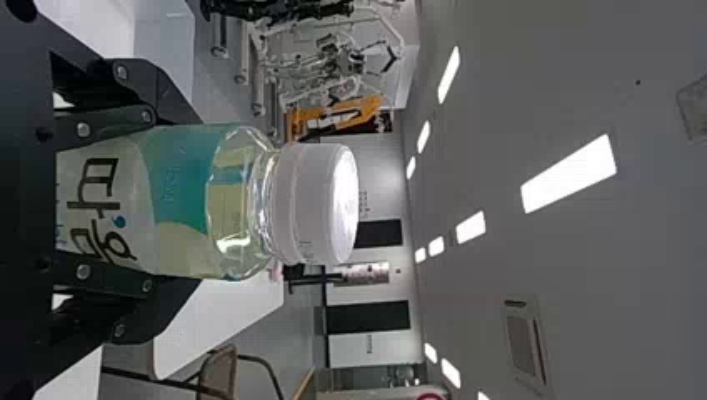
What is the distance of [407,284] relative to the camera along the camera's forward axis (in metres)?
7.498

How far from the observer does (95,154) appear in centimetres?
11.1

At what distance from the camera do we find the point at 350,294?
7.434 meters

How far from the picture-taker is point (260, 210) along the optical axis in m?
0.110

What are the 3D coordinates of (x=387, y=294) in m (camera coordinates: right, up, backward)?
(0.602, -1.972, -7.457)

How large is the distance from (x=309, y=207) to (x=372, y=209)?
735.1 centimetres

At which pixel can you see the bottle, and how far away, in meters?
(187, 200), 0.105 meters

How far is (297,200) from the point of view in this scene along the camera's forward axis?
11.0cm

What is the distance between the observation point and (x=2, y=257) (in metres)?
0.072

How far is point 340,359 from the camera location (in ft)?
23.542

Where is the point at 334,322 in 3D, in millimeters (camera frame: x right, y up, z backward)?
(-488, -2513, -7320)

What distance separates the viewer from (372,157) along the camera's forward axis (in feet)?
24.969
